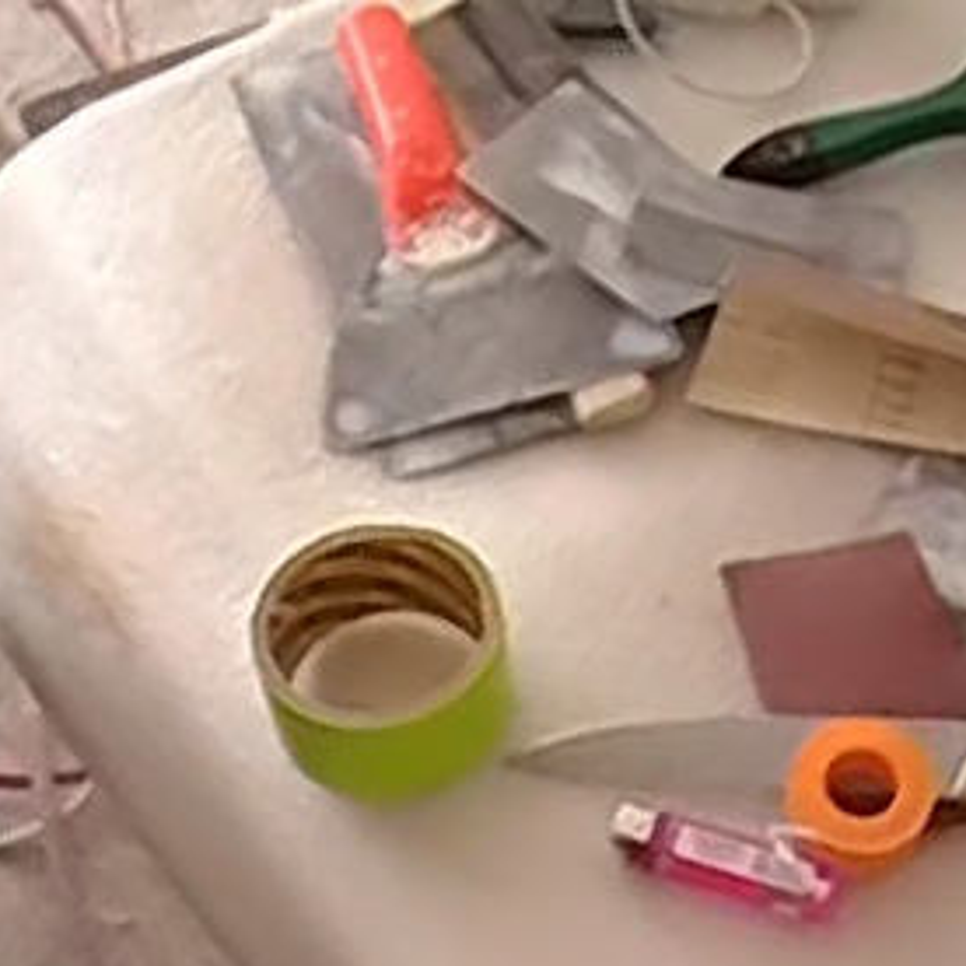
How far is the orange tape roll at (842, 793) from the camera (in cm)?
74.9
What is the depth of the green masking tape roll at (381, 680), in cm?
77.6
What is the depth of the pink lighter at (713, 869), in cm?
74.9
